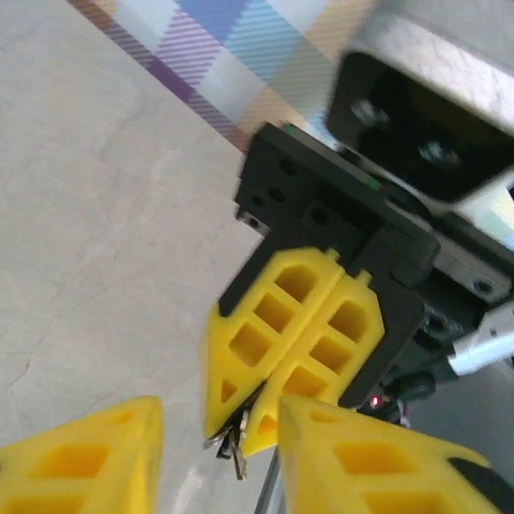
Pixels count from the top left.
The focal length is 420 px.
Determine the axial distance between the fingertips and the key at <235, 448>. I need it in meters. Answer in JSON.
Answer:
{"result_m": 0.014}
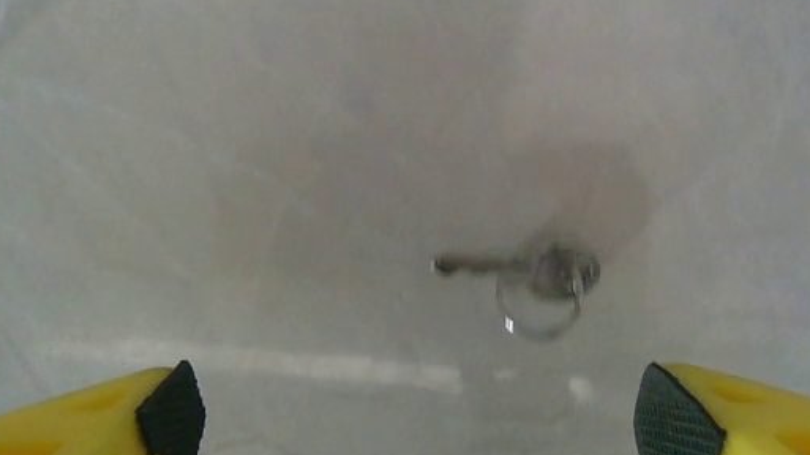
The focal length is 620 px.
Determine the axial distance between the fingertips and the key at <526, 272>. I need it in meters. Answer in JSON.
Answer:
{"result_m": 0.029}
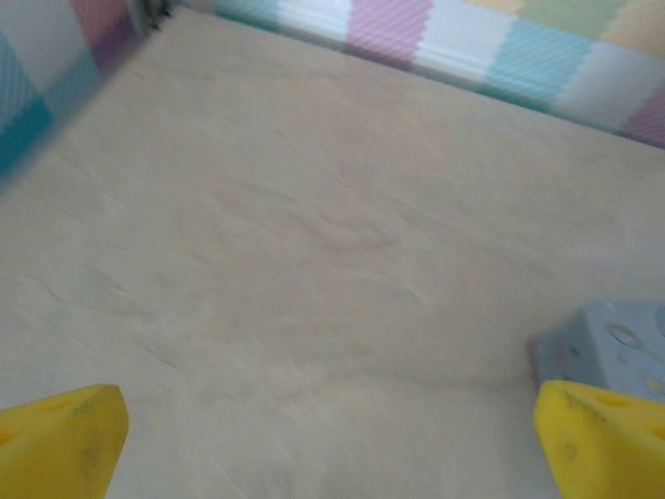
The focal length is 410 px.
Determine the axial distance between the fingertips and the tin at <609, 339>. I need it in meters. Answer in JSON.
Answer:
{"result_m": 0.135}
